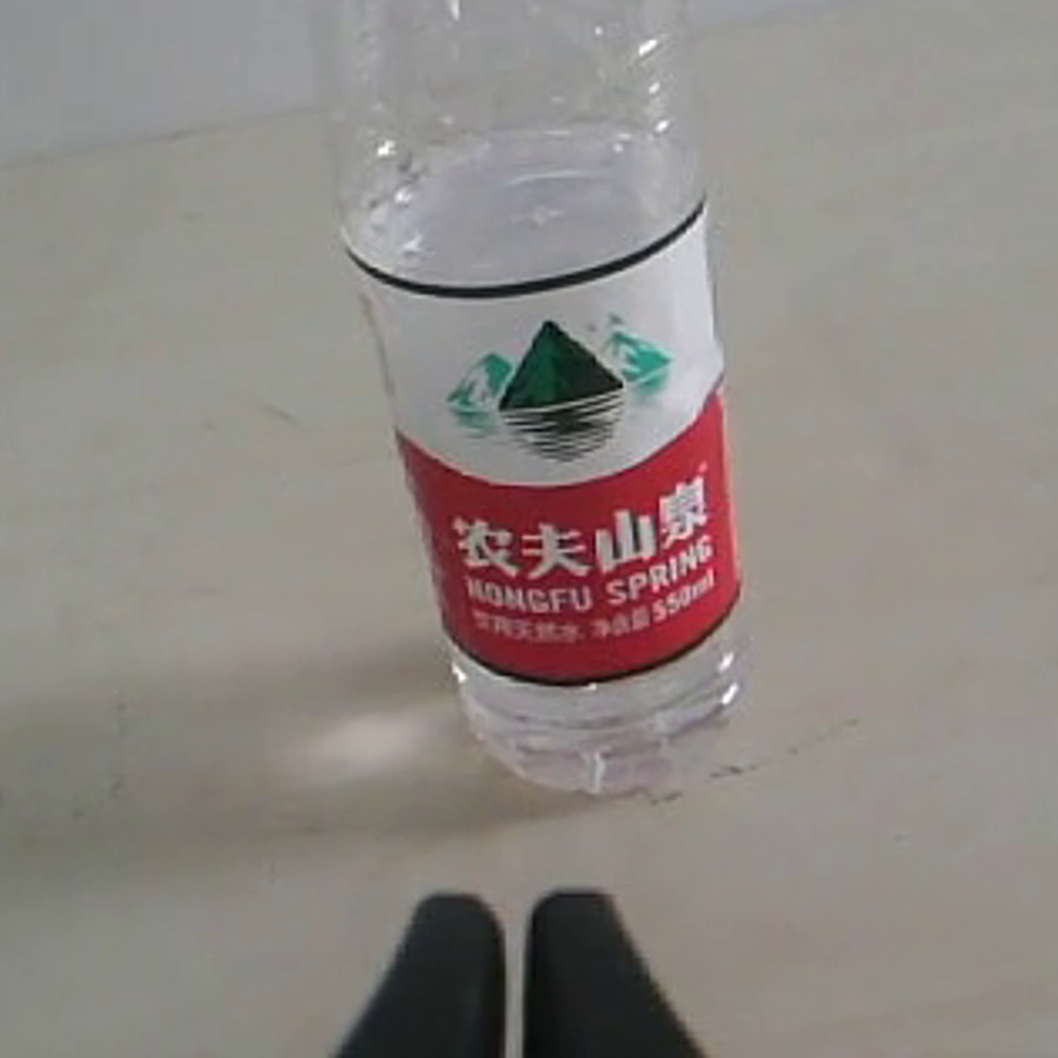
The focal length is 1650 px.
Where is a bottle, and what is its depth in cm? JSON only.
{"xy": [500, 15], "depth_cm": 24.6}
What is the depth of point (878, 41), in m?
0.634
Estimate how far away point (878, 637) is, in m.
0.374
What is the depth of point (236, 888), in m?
0.344
